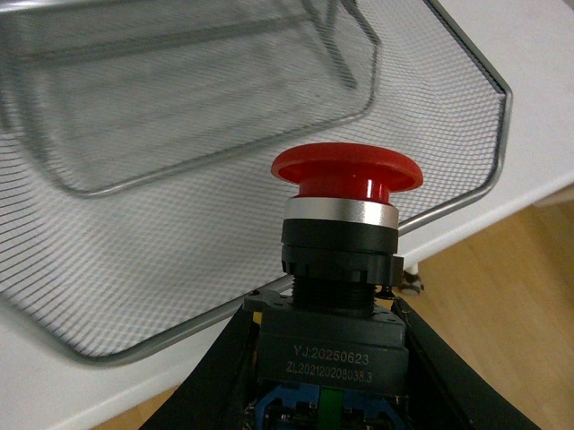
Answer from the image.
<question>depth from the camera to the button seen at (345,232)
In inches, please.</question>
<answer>3.1 in</answer>
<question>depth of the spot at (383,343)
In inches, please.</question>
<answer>3.0 in</answer>
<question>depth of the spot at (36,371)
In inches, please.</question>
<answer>8.2 in</answer>
